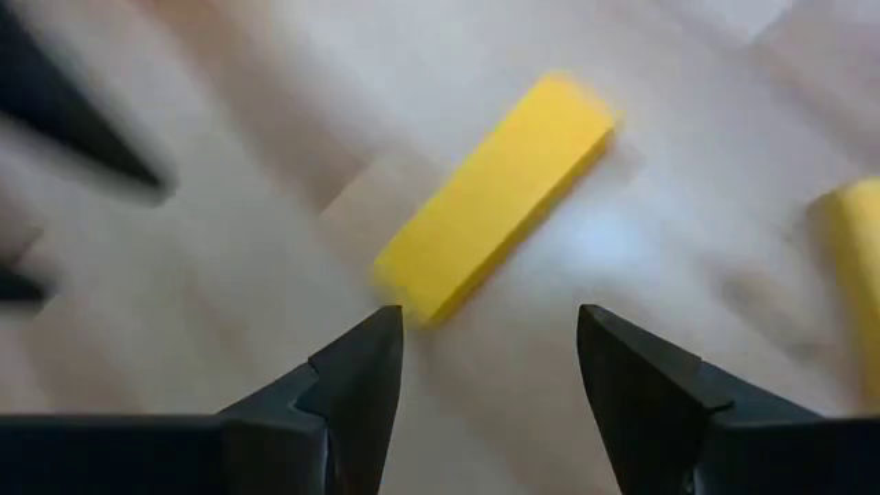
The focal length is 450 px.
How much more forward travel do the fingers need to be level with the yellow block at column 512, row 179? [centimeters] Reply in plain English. The axial distance from the jaws to the yellow block at column 512, row 179 is 2.6 centimeters.
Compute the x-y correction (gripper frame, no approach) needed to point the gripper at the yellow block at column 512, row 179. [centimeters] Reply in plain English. In gripper coordinates, pointing the fingers straight at the yellow block at column 512, row 179 calls for a shift of 0.8 centimeters to the right and 3.0 centimeters up.
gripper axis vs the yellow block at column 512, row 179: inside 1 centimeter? no
